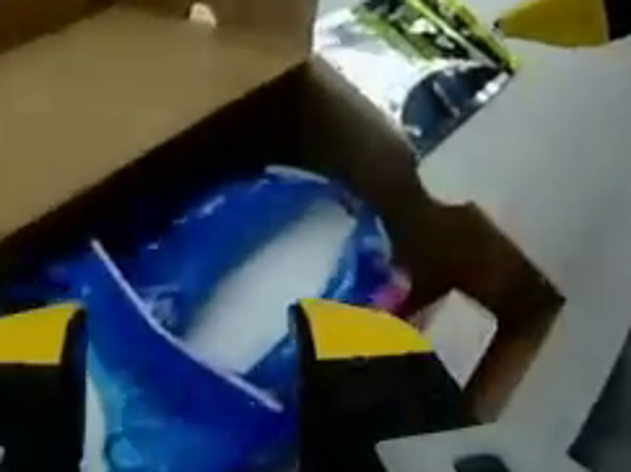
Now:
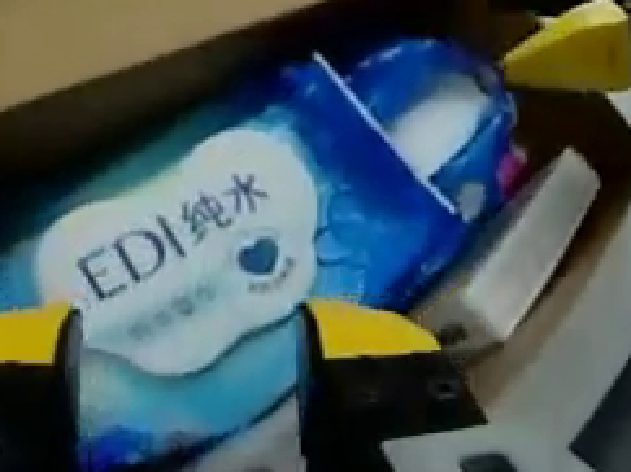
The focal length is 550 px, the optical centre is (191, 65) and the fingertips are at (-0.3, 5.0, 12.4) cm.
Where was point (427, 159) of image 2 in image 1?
[248, 345]
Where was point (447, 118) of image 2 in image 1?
[301, 261]
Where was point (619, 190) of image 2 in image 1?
[522, 335]
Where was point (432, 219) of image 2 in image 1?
[246, 421]
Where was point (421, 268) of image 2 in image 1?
[237, 468]
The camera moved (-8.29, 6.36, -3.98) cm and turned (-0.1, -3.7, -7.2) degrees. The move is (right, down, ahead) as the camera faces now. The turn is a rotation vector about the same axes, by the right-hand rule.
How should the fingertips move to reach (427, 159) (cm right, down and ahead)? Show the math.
Same point in image 1: (248, 345)
Lens distortion: too large to triangulate
Depth ≈ 23.2 cm
Right of the camera ≈ 10.7 cm
Down from the camera ≈ 4.3 cm
Offset = (right, down, depth) − fingertips = (10.7, 4.3, 23.2) − (-0.3, 5.0, 12.4) = (11.0, -0.7, 10.8) cm
If I closed now, would that point be between the fingertips? no
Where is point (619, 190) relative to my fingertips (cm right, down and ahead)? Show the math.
Same point in image 1: (522, 335)
Lens distortion: too large to triangulate
Depth ≈ 20.4 cm
Right of the camera ≈ 21.0 cm
Down from the camera ≈ 6.2 cm
Offset = (right, down, depth) − fingertips = (21.0, 6.2, 20.4) − (-0.3, 5.0, 12.4) = (21.3, 1.2, 8.0) cm
If I closed now, would that point be between the fingertips? no
